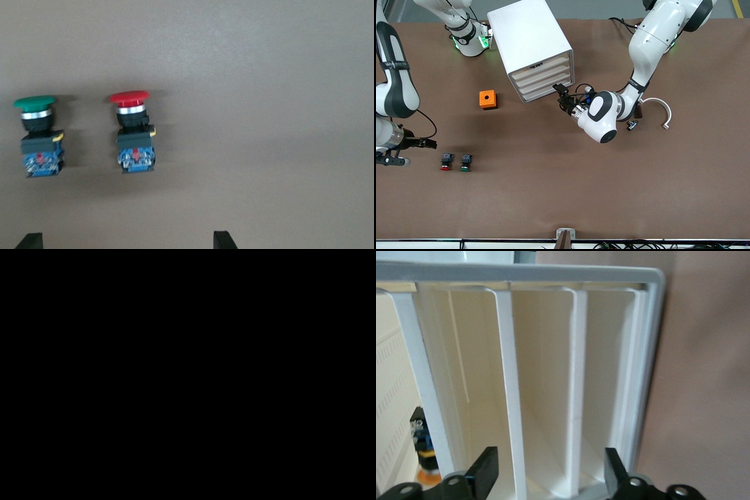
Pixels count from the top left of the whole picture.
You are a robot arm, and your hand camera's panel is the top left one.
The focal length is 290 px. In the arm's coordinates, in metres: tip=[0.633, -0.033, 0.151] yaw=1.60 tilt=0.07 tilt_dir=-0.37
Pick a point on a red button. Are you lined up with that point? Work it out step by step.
Red button: at (133, 134)
Spot straight below the gripper: (139, 166)
Gap right in the image ≈ -0.005 m
Gap up in the image ≈ 0.033 m
Image right, in the arm's axes = (cos(yaw), sin(yaw)) = (cos(1.60), sin(1.60)) = (-0.029, 1.000)
Image up, in the arm's axes = (-sin(yaw), cos(yaw)) = (-1.000, -0.029)
Move = gap right × image right + gap up × image up = -0.005 × (-0.029, 1.000) + 0.033 × (-1.000, -0.029) = (-0.033, -0.006) m
New position = tip + move = (0.633, -0.033) + (-0.033, -0.006) = (0.600, -0.039) m
Length of the move = √((-0.033)² + (-0.006)²) = 0.034 m
Lined up (within 0.02 m)? 0.034 ≥ 0.02, so no
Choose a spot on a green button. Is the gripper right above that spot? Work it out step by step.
Green button: at (40, 139)
Spot straight below the gripper: (139, 166)
Gap right in the image ≈ -0.099 m
Gap up in the image ≈ 0.030 m
Image right, in the arm's axes = (cos(yaw), sin(yaw)) = (cos(1.60), sin(1.60)) = (-0.029, 1.000)
Image up, in the arm's axes = (-sin(yaw), cos(yaw)) = (-1.000, -0.029)
Move = gap right × image right + gap up × image up = -0.099 × (-0.029, 1.000) + 0.030 × (-1.000, -0.029) = (-0.027, -0.100) m
New position = tip + move = (0.633, -0.033) + (-0.027, -0.100) = (0.606, -0.133) m
Length of the move = √((-0.027)² + (-0.100)²) = 0.104 m
Lined up (within 0.02 m)? 0.104 ≥ 0.02, so no
